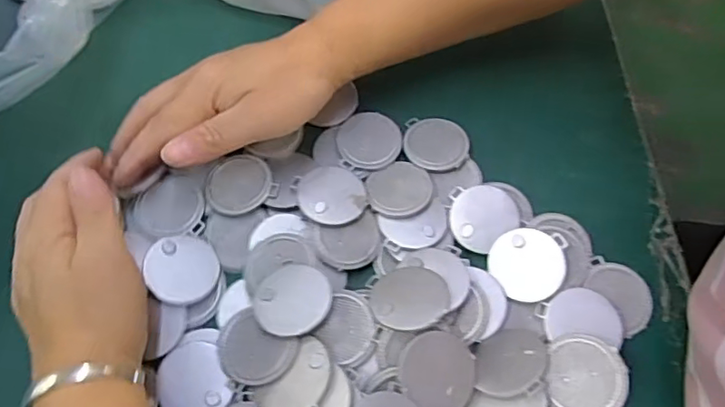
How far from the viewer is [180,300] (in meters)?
0.31

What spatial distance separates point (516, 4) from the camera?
308 mm

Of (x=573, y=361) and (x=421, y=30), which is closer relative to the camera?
(x=573, y=361)

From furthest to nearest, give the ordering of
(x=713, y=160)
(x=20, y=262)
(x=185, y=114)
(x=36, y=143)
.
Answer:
(x=713, y=160)
(x=36, y=143)
(x=185, y=114)
(x=20, y=262)

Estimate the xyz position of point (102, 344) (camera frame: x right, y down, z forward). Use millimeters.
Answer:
(-114, 61, 247)

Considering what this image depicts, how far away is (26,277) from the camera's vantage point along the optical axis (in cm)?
26.1

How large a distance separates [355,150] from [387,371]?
0.14 meters

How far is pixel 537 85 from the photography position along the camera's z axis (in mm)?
382

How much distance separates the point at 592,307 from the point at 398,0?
0.654ft

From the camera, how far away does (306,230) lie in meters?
0.33

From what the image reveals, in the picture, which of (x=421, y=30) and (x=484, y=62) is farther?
(x=484, y=62)

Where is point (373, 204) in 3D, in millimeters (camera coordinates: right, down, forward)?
(6, 0, 333)

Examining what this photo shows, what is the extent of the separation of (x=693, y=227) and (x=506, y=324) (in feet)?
0.81

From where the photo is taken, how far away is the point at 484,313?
0.31 metres

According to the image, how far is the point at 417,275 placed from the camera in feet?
1.00

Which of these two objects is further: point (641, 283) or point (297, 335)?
point (641, 283)

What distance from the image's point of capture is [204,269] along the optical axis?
0.32 metres

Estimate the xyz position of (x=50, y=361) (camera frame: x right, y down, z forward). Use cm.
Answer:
(-13.5, 6.8, 24.3)

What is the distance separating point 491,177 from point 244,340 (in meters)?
0.17

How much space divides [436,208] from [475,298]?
6.0 cm

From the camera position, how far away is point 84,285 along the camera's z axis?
0.25 metres

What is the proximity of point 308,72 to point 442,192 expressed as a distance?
0.358 feet

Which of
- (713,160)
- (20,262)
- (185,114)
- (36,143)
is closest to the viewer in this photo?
(20,262)
